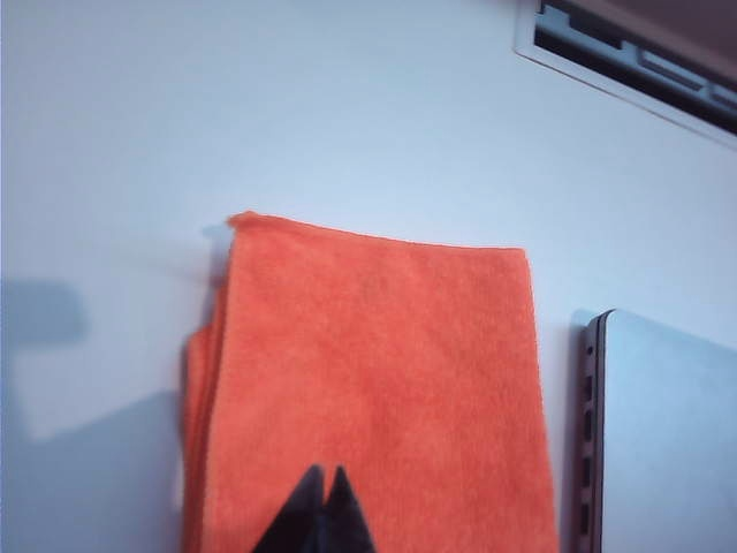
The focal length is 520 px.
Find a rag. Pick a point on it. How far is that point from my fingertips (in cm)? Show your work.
Where the fingertips would meet: pixel (327, 487), depth ~ 9.5 cm
Rag: pixel (380, 381), depth ~ 23.4 cm
Ahead = object depth - fingertip depth = 23.4 - 9.5 = 13.9 cm
Right of the fingertips ~ 1.0 cm
Down from the fingertips ~ 0.9 cm
Straight-line distance = sqrt(ahead**2 + right**2 + down**2) = sqrt(13.9**2 + 1.0**2 + 0.9**2) = 14.0 cm
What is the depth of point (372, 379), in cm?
23.3
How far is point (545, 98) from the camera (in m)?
0.36
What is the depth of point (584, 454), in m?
0.26
